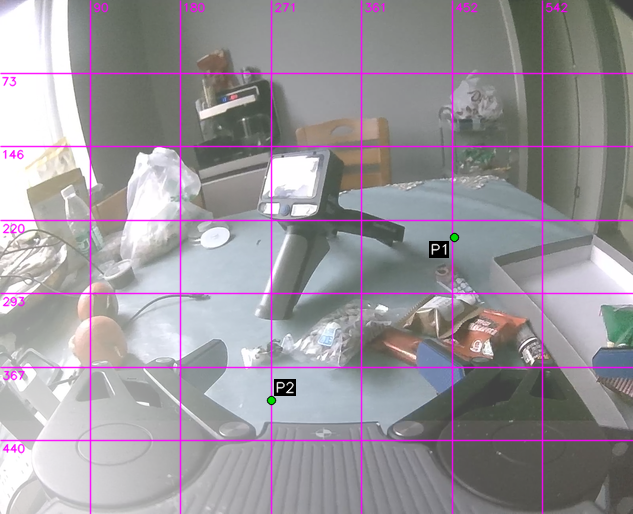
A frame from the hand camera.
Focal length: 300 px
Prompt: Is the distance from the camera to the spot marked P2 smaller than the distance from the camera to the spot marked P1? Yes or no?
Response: Yes.

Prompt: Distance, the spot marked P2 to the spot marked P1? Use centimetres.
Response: ~33.5 cm

